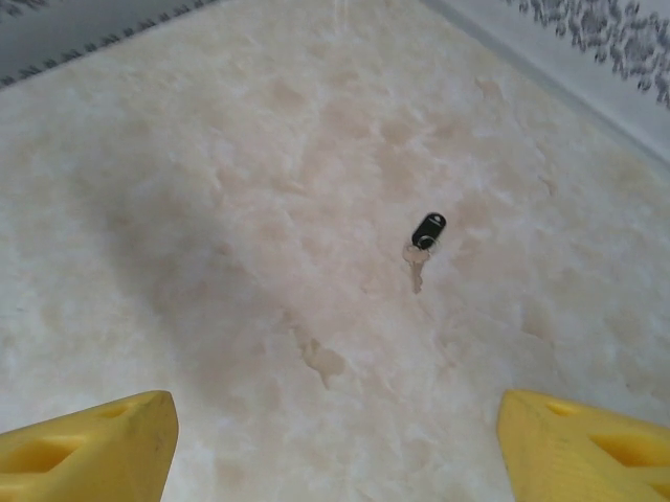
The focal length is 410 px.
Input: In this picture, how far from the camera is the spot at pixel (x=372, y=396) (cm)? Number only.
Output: 34.7
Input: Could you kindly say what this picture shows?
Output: The picture shows a key with a black tag lying on a mottled beige surface, seen between two yellow gripper fingers.
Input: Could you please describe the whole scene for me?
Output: A small metal key on a ring with a black tag lies on a pale, mottled beige surface. Two yellow gripper fingers show at the bottom corners, and grey patterned borders run along the top left and top right. A soft shadow falls across the left part of the surface.
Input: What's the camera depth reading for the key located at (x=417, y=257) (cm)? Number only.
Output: 40.7
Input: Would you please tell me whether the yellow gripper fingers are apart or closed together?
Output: Apart
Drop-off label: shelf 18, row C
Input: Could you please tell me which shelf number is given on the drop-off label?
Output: The drop-off label gives shelf 18.
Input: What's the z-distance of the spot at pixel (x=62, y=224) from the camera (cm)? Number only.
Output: 42.1
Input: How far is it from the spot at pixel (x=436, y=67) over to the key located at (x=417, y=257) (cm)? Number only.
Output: 28.3
